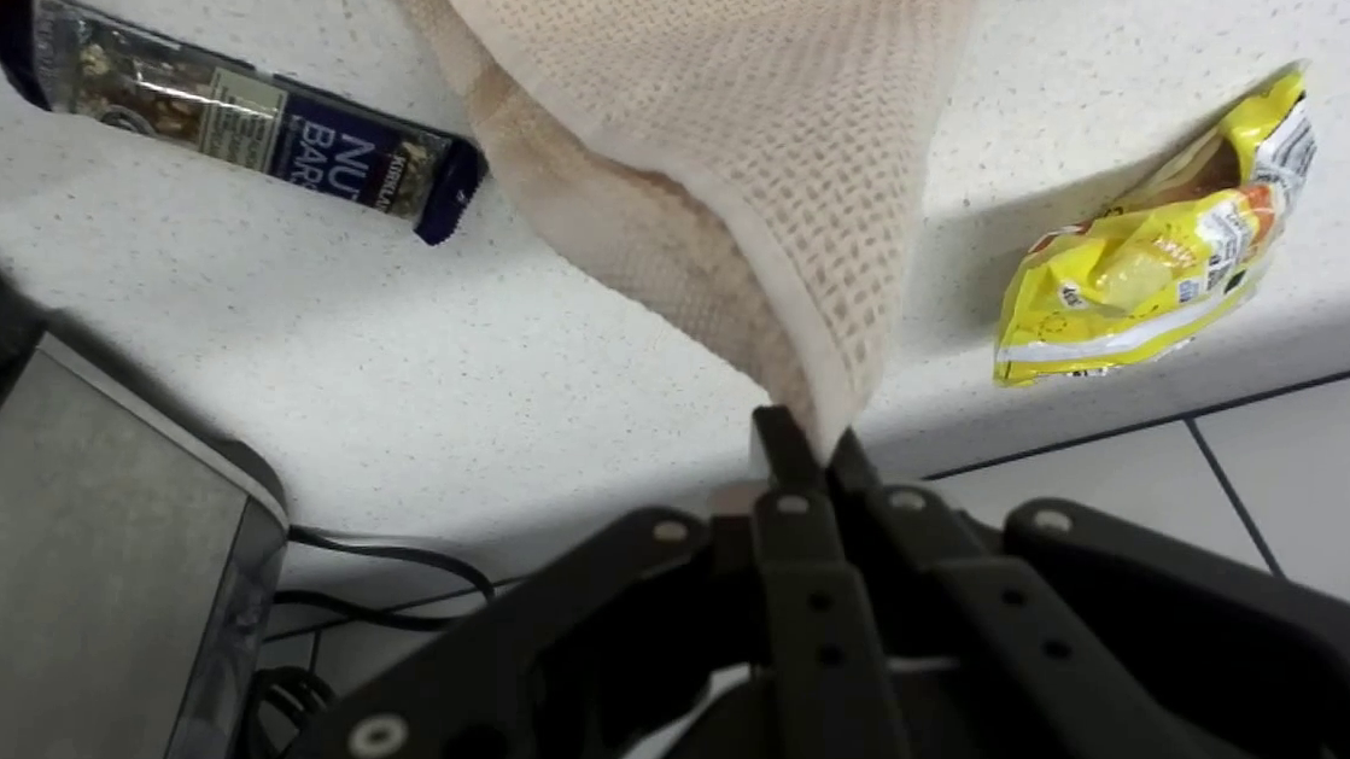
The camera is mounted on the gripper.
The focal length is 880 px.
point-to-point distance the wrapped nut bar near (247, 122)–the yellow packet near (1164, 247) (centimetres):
33
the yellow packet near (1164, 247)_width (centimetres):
6
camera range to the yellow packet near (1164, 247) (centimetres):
32
